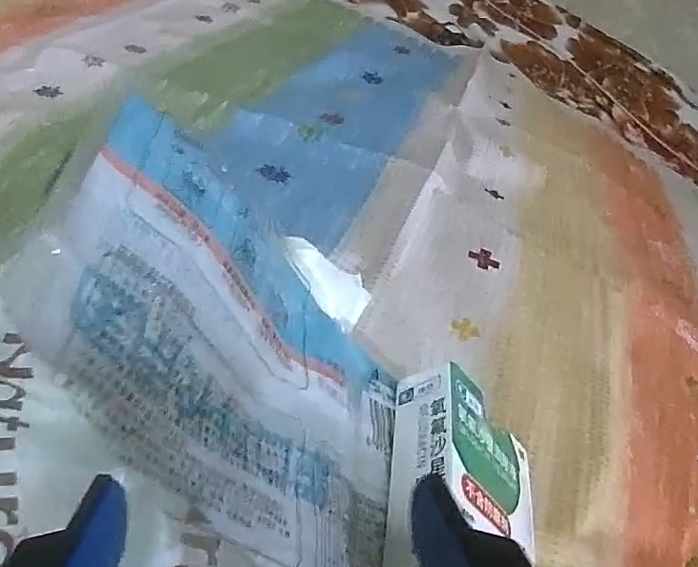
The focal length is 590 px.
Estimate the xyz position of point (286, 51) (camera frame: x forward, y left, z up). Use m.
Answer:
(0.549, 0.055, 0.231)

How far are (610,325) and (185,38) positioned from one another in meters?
0.443

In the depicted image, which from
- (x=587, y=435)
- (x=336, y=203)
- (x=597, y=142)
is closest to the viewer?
(x=587, y=435)

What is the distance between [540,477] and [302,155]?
259 mm

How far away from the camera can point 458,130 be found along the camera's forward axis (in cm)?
51.3

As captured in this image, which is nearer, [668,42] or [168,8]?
[168,8]

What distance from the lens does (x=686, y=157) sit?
2.587 ft

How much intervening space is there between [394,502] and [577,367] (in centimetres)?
18.0

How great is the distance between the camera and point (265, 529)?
139 millimetres

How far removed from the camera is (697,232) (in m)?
0.596

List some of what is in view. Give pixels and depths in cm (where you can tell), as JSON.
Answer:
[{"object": "green-and-white medicine box", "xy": [465, 473], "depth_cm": 18.6}, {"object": "blue-and-white printed wrapper", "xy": [216, 349]}]

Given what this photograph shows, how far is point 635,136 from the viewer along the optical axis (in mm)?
781

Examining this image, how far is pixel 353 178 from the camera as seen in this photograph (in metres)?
0.394

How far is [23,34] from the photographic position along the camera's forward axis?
0.446 m

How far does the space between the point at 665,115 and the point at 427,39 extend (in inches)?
16.82

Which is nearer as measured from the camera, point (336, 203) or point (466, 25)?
point (336, 203)

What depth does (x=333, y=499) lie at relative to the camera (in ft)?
0.523

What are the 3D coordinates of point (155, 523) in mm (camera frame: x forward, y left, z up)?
(132, 47, -60)
